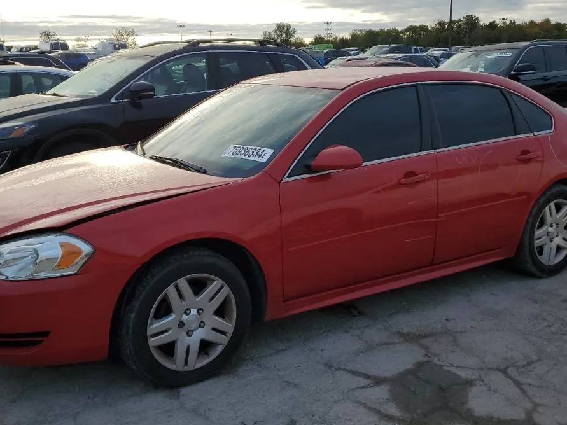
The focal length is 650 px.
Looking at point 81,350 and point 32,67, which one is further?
point 32,67

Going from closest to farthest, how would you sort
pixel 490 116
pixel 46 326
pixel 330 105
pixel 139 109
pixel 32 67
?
pixel 46 326
pixel 330 105
pixel 490 116
pixel 139 109
pixel 32 67

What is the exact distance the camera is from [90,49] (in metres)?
59.1

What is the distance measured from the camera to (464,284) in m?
4.89

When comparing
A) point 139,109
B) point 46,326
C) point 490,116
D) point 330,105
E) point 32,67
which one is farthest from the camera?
point 32,67

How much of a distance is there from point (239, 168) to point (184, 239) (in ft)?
2.07

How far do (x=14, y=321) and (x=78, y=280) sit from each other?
13.7 inches

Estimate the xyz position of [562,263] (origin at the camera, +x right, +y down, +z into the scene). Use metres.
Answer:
(2.14, 0.39, 5.05)

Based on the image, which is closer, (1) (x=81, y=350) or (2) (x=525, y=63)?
(1) (x=81, y=350)

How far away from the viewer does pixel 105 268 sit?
3062 millimetres

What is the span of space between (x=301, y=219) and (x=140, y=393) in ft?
4.09

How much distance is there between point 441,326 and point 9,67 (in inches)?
335

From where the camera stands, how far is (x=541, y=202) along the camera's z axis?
478 cm

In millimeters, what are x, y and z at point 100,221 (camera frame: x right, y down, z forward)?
(-881, 44, 3127)

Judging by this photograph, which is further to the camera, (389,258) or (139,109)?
(139,109)

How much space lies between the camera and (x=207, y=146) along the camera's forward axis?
4.07 meters

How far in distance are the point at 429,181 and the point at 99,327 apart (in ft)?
7.19

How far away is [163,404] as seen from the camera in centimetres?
323

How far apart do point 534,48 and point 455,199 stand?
8.55m

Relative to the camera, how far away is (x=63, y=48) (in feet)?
152

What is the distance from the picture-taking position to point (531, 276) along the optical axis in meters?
4.96

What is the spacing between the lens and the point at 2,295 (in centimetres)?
297

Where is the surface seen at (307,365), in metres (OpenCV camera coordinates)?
(0.13, 0.85, 3.63)
